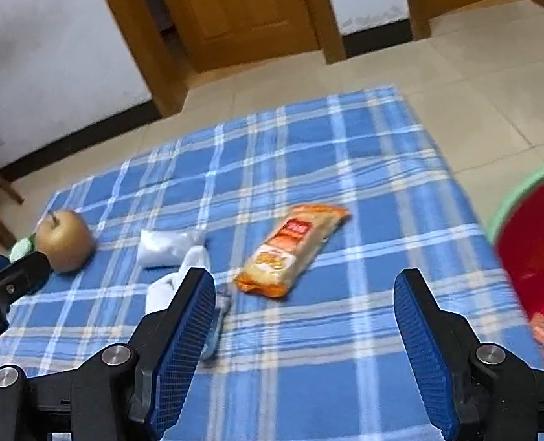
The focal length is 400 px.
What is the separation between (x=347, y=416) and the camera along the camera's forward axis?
0.746ft

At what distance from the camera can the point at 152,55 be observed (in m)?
1.793

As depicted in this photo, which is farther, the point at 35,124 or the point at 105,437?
the point at 35,124

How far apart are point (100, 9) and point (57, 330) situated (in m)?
1.706

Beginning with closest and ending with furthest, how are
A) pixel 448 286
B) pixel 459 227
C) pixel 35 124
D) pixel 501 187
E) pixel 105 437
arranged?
pixel 105 437 → pixel 448 286 → pixel 459 227 → pixel 501 187 → pixel 35 124

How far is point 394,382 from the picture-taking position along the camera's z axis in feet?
0.760

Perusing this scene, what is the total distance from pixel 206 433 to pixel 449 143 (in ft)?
3.867

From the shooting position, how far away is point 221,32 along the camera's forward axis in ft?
6.654

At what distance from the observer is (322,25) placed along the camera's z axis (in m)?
1.699

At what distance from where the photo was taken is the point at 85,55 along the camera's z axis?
1.712 m

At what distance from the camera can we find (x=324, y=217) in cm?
33.1

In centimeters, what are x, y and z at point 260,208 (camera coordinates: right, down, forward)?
(-1.2, -1.2, 39.0)

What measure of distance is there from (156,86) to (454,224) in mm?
1869

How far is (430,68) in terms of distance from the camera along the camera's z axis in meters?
1.507

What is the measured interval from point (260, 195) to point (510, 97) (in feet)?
4.124

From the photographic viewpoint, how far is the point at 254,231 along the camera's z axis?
0.370 m

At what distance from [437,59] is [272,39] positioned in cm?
88.1

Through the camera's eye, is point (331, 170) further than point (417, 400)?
Yes

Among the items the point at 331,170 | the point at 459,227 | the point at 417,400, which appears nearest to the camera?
the point at 417,400

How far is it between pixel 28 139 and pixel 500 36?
103.43 inches

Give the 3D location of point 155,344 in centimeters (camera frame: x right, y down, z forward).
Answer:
(-2.7, 2.9, 8.7)

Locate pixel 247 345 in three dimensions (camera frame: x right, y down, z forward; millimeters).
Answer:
(-19, 94, 289)

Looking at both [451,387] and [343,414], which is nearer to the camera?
[451,387]
